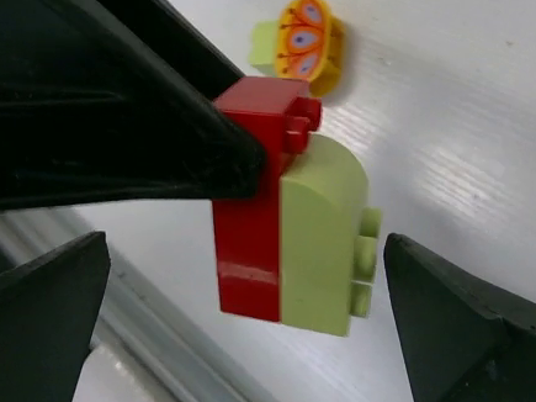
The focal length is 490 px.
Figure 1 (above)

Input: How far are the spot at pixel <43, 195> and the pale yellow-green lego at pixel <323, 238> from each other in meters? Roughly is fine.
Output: 0.07 m
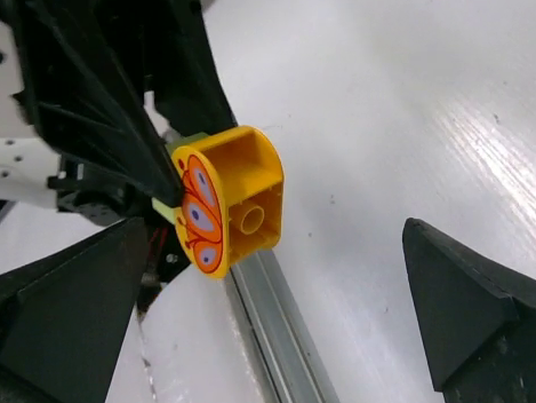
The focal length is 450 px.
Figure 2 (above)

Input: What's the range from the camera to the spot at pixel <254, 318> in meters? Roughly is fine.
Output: 0.46 m
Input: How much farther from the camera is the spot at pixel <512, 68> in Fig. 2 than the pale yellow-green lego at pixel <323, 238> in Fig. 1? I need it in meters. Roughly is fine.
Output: 0.22 m
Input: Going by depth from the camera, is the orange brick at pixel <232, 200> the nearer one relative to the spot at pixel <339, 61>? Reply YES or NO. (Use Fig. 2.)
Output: YES
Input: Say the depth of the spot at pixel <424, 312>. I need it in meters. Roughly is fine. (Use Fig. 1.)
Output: 0.11 m
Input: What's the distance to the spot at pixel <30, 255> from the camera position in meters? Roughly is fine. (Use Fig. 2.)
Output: 0.80 m
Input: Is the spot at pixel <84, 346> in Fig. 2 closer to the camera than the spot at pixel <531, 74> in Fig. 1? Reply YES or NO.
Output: YES
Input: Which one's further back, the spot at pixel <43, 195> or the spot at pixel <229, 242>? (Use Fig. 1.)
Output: the spot at pixel <229, 242>
